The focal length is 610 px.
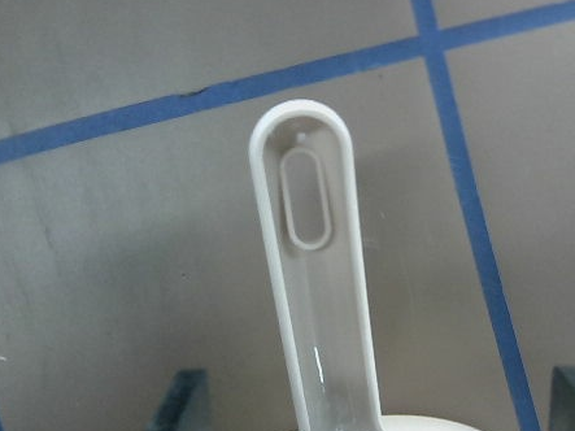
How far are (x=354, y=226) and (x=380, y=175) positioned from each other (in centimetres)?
2.6

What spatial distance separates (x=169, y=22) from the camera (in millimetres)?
278

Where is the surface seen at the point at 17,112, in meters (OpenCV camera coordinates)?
(-0.118, -0.045, 0.278)

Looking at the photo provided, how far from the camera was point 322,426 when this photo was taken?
0.920ft

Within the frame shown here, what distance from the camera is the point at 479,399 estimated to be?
28.1cm

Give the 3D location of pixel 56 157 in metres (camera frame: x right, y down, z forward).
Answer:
(-0.102, -0.025, 0.278)

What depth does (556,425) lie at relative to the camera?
134mm

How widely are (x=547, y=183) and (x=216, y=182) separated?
0.155m

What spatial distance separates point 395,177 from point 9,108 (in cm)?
17.4

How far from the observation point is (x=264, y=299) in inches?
11.01

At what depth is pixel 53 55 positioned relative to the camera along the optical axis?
0.910 feet

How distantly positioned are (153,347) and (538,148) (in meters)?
0.201

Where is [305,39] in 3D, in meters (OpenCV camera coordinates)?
(0.008, -0.080, 0.278)

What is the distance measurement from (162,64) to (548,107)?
0.589 feet

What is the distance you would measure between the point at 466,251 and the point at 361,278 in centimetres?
5.1

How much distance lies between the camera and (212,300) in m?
0.279

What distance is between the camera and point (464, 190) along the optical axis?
28.0cm

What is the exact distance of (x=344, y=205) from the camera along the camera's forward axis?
0.917 feet
